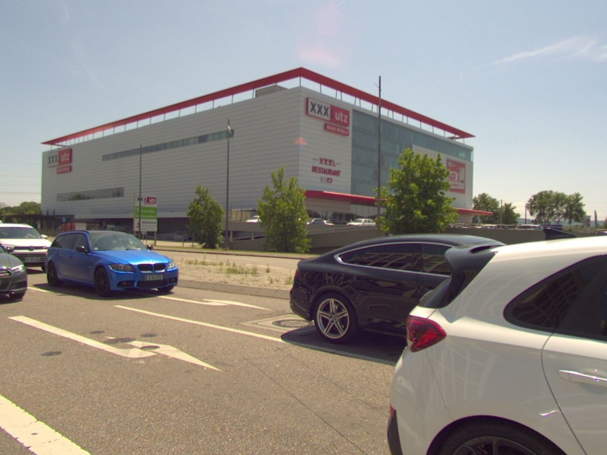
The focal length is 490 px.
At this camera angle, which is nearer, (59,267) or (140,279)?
(140,279)

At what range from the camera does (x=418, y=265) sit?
2.63 metres

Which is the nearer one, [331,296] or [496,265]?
[496,265]

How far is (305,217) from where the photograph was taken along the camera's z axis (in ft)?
147

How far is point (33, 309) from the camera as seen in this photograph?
339 inches

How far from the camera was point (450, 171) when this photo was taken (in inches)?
1357

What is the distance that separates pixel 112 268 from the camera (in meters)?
10.4

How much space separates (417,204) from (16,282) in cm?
2811

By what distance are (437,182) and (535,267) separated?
33.6 meters

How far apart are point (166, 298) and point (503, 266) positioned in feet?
29.2

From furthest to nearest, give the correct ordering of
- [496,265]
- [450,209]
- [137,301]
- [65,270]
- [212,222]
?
[212,222] > [450,209] > [65,270] > [137,301] > [496,265]

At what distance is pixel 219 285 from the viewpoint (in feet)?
38.6

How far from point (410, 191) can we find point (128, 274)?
26.8m

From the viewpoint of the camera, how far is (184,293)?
37.7 ft

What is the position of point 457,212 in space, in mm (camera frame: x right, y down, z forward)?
(10489, -1017, 34207)

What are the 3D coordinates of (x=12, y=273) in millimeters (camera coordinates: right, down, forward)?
(-5793, 899, 9447)

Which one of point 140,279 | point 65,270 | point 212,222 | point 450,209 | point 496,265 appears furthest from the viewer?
point 212,222

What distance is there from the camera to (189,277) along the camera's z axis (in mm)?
13616

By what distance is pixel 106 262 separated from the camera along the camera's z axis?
34.3 feet

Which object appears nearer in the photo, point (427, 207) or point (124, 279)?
point (124, 279)

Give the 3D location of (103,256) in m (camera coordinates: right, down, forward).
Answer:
(-4.44, 0.63, 10.68)

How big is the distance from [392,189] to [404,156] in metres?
2.54

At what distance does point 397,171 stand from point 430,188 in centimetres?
257
